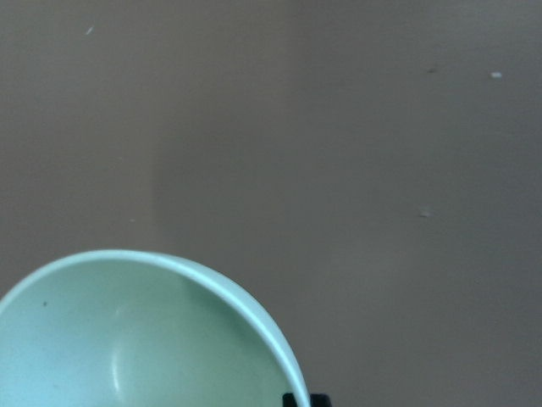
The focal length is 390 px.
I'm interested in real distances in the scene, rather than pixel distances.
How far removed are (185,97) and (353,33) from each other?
0.14m

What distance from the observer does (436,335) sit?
25.4 centimetres

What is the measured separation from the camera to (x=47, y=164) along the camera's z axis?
1.274 ft

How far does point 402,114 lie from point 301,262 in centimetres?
12.6

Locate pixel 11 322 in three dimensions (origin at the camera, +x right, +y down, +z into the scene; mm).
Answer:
(-127, 59, 190)

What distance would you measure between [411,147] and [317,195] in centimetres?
7.2

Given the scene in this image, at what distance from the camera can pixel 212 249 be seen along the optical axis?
1.041ft

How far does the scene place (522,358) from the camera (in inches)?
9.30

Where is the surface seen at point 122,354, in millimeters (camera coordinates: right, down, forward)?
(-78, 80, 204)

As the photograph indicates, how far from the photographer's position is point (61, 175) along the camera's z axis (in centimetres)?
38.1

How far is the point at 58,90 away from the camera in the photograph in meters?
0.38

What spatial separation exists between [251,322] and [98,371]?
82 mm

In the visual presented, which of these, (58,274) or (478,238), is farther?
(478,238)

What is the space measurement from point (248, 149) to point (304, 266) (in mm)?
100

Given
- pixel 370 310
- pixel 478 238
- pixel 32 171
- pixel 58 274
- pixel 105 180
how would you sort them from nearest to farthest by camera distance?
pixel 58 274
pixel 478 238
pixel 370 310
pixel 105 180
pixel 32 171

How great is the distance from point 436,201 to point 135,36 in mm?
286

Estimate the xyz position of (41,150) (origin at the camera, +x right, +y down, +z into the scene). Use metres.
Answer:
(-0.231, -0.052, 0.391)

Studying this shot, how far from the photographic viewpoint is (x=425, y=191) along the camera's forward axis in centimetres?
25.7

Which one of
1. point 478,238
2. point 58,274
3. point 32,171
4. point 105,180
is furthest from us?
point 32,171

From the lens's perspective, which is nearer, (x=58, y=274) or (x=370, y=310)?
(x=58, y=274)

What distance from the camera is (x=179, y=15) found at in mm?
330

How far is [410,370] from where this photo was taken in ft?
0.85

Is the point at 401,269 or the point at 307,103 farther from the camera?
the point at 307,103
